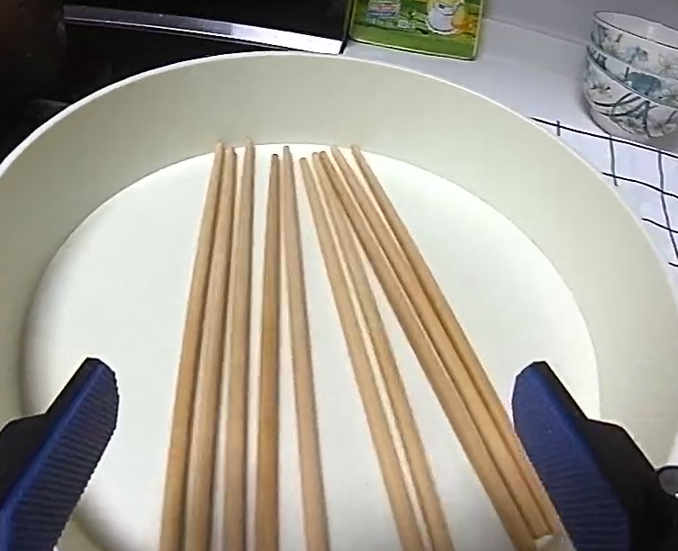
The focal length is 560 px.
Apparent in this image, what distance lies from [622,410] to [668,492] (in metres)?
0.15

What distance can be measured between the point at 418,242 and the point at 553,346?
8.8 centimetres

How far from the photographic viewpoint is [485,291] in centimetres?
26.9

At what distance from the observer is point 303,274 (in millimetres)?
260

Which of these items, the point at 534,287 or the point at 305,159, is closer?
the point at 534,287

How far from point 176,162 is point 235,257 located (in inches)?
3.22

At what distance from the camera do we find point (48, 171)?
225 mm

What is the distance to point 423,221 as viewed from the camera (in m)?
0.30

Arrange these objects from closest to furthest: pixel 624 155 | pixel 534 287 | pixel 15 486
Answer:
pixel 15 486 → pixel 534 287 → pixel 624 155

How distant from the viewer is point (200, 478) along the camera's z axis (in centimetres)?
18.3

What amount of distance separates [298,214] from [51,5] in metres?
0.19

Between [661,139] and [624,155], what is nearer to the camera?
[624,155]

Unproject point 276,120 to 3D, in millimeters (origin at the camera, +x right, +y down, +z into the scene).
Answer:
(-36, -90, 312)

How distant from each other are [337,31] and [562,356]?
36.6 centimetres

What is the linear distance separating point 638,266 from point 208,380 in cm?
19.4

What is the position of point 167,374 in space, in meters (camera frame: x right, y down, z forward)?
(-0.069, 0.041, 0.213)

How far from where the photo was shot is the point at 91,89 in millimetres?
301

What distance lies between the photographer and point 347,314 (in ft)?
0.80

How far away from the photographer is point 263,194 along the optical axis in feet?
0.96

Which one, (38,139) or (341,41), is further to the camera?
(341,41)

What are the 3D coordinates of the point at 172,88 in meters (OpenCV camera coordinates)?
(-0.089, -0.098, 0.272)

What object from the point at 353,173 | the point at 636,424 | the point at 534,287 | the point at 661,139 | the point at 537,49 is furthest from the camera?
the point at 537,49

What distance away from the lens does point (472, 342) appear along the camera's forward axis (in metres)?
0.25
